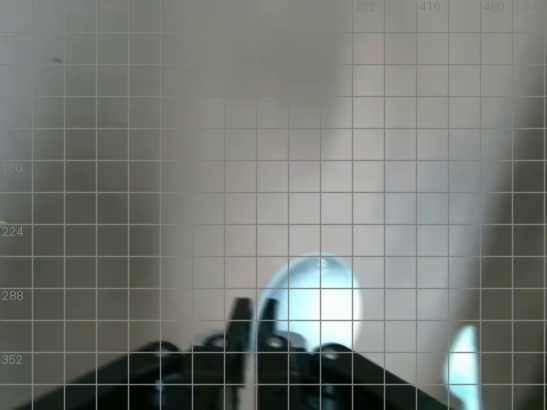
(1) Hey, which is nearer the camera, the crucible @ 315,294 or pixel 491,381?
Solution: the crucible @ 315,294
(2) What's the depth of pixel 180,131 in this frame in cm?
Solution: 32.4 centimetres
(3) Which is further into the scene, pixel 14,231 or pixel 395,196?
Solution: pixel 395,196
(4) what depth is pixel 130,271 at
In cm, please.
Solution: 33.8 centimetres
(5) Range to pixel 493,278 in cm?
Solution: 64.0 centimetres
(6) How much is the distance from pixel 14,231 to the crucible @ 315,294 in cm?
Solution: 27.6 centimetres
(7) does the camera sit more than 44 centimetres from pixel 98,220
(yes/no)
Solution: no
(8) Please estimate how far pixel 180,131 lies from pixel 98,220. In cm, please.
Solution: 11.6 centimetres
